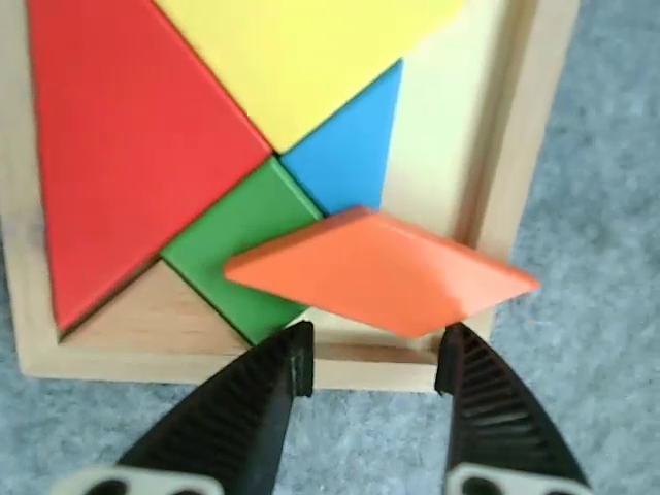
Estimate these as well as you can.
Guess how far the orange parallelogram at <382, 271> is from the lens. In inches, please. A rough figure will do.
4
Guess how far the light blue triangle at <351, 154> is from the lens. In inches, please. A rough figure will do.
4
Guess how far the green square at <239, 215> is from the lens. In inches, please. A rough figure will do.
4
